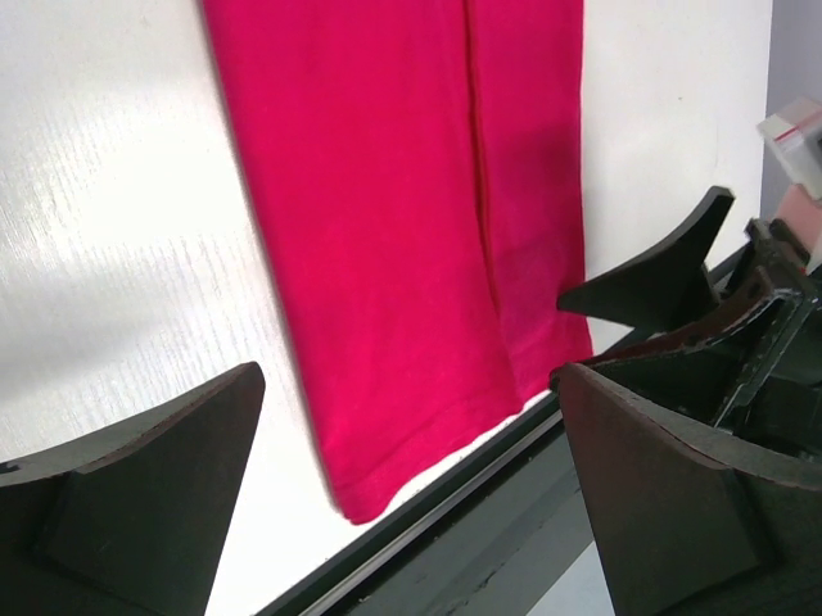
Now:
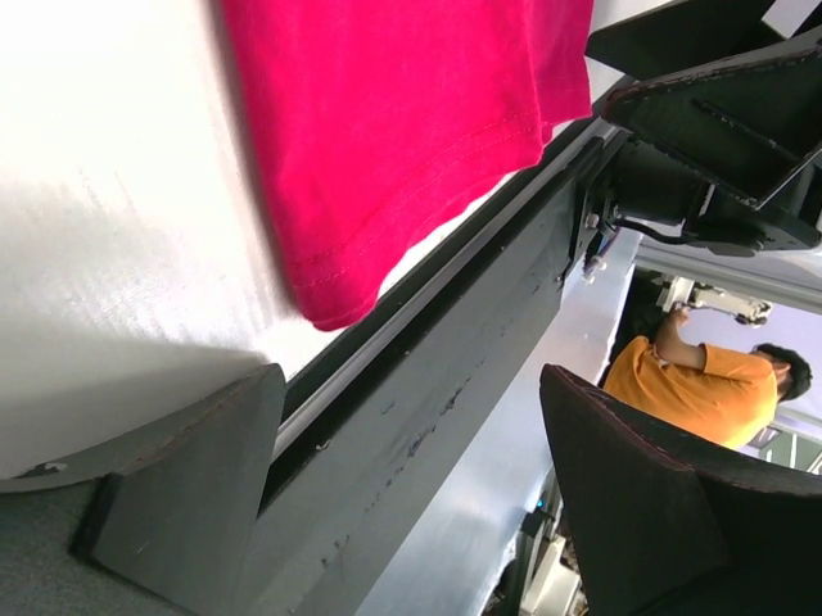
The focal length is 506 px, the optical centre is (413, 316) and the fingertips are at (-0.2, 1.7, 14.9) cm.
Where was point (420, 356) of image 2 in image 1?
[450, 541]
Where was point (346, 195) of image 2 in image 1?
[366, 450]
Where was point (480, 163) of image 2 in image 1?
[476, 415]
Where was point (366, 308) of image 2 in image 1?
[379, 512]
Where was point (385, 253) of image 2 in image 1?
[394, 480]
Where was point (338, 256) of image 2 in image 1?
[357, 485]
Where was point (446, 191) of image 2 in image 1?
[448, 435]
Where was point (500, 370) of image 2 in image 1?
[543, 560]
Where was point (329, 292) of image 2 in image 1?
[353, 504]
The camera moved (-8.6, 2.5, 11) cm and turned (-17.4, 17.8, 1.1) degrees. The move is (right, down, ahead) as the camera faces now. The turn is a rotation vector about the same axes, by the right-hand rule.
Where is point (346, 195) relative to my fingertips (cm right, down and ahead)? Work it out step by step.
Match in image 1: (366, 450)
Lens distortion: small
Corrected for the turn = (366, 450) rotated by (17.4, -17.8, -1.1) degrees = (202, 299)
Parallax in x = 202 - 346 = -144 px
Pixels from centre = 202 - 413 = -211 px
Depth = (focal length × move right - pixels from centre × move ahead) / parallax = (506 × (-8.6) - (-211) × 11) / (-144) = (-4351.6 - (-2321)) / (-144) = -2030.6 / (-144) = 14.1 cm
Right of the camera = (x - centre x) × depth / focal length = (346 - 413) × 14.1 / 506 = -1.9 cm
Down from the camera = (y - centre y) × depth / focal length = (195 - 316) × 14.1 / 506 = -3.4 cm
From the fingertips = (right, down, depth) - fingertips = (-1.9, -3.4, 14.1) - (-0.2, 1.7, 14.9) = (-1.7, -5.1, -0.8) cm
Is that point where the fingertips would close? no
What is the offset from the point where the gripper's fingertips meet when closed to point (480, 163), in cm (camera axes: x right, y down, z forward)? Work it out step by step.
Match in image 1: (476, 415)
Lens distortion: small
Corrected for the turn = (476, 415) rotated by (17.4, -17.8, -1.1) degrees = (317, 259)
Parallax in x = 317 - 480 = -163 px
Pixels from centre = 317 - 413 = -96 px
Depth = (focal length × move right - pixels from centre × move ahead) / parallax = (506 × (-8.6) - (-96) × 11) / (-163) = (-4351.6 - (-1056)) / (-163) = -3295.6 / (-163) = 20.2 cm
Right of the camera = (x - centre x) × depth / focal length = (480 - 413) × 20.2 / 506 = 2.7 cm
Down from the camera = (y - centre y) × depth / focal length = (163 - 316) × 20.2 / 506 = -6.1 cm
From the fingertips = (right, down, depth) - fingertips = (2.7, -6.1, 20.2) - (-0.2, 1.7, 14.9) = (2.9, -7.8, 5.3) cm
Is that point where the fingertips would close? no
